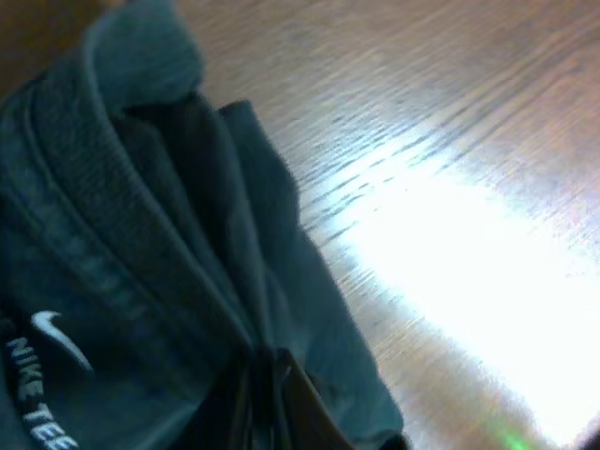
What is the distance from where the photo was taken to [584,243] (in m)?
0.279

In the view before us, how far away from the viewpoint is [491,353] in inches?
10.42

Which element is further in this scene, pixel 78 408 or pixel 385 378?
pixel 385 378

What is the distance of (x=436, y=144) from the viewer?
0.203 meters

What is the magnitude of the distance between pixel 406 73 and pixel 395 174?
4.5cm

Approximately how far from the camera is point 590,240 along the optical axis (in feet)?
0.924

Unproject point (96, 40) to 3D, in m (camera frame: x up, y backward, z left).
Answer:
(0.051, -0.108, 0.056)

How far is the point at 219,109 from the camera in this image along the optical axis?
0.491 ft

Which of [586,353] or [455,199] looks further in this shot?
[586,353]

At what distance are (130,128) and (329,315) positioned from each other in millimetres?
101

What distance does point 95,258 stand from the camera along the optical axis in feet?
0.363

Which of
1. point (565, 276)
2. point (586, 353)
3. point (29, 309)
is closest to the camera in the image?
point (29, 309)

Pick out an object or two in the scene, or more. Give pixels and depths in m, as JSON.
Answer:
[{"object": "collar", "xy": [104, 270], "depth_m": 0.112}]

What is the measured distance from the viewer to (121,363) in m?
0.123

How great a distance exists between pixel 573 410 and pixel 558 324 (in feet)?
0.301

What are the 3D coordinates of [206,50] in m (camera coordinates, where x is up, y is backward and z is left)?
(0.063, -0.145, 0.034)

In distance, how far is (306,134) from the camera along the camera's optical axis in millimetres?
171

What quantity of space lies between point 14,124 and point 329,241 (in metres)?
0.129
